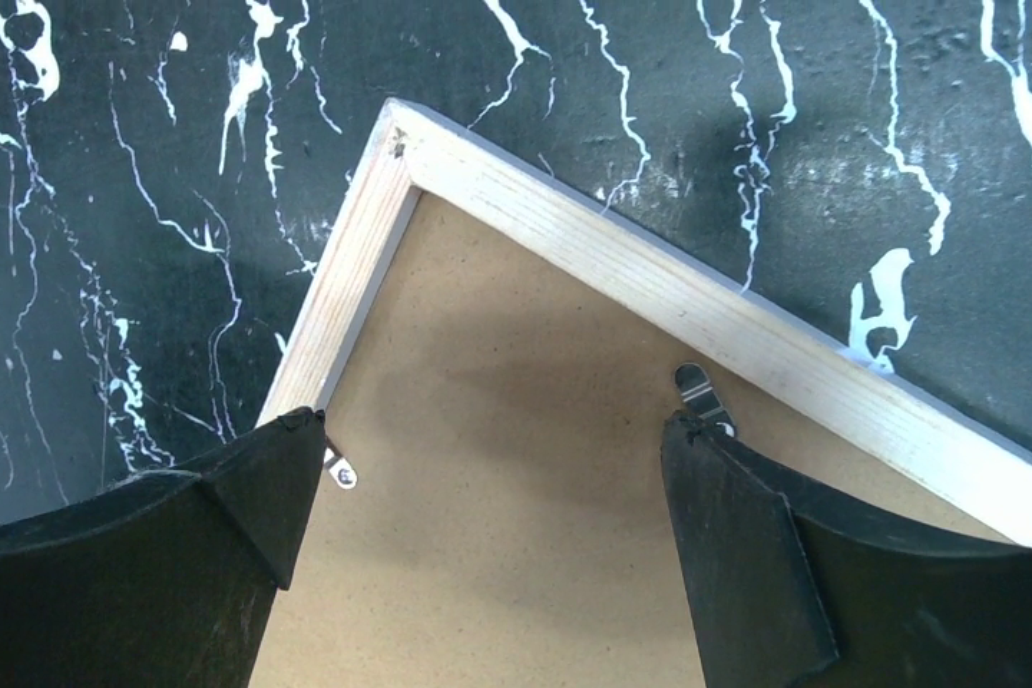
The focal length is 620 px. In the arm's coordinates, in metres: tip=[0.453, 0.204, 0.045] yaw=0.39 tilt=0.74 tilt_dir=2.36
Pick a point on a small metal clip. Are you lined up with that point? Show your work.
Small metal clip: pixel (694, 383)
Going straight down, the gripper lands at: (514, 401)
Error right in the image ≈ 0.046 m
Error up in the image ≈ 0.008 m
Image right, in the arm's axes = (cos(yaw), sin(yaw)) = (cos(0.39), sin(0.39)) = (0.925, 0.380)
Image up, in the arm's axes = (-sin(yaw), cos(yaw)) = (-0.380, 0.925)
Move = error right * image right + error up * image up = 0.046 * (0.925, 0.380) + 0.008 * (-0.380, 0.925) = (0.040, 0.025) m
New position = tip + move = (0.453, 0.204) + (0.040, 0.025) = (0.493, 0.229) m
Length of the move = sqrt(0.040^2 + 0.025^2) = 0.047 m
Lined up (within 0.02 m)? 0.047 >= 0.02, so no
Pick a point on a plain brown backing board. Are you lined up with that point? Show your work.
Plain brown backing board: pixel (486, 572)
Going straight down, the gripper lands at: (514, 401)
Error right in the image ≈ -0.010 m
Error up in the image ≈ -0.053 m
Image right, in the arm's axes = (cos(yaw), sin(yaw)) = (cos(0.39), sin(0.39)) = (0.925, 0.380)
Image up, in the arm's axes = (-sin(yaw), cos(yaw)) = (-0.380, 0.925)
Move = error right * image right + error up * image up = -0.010 * (0.925, 0.380) + (-0.053) * (-0.380, 0.925) = (0.011, -0.053) m
New position = tip + move = (0.453, 0.204) + (0.011, -0.053) = (0.464, 0.151) m
Length of the move = sqrt(0.011^2 + (-0.053)^2) = 0.054 m
Lined up (within 0.02 m)? 0.054 >= 0.02, so no
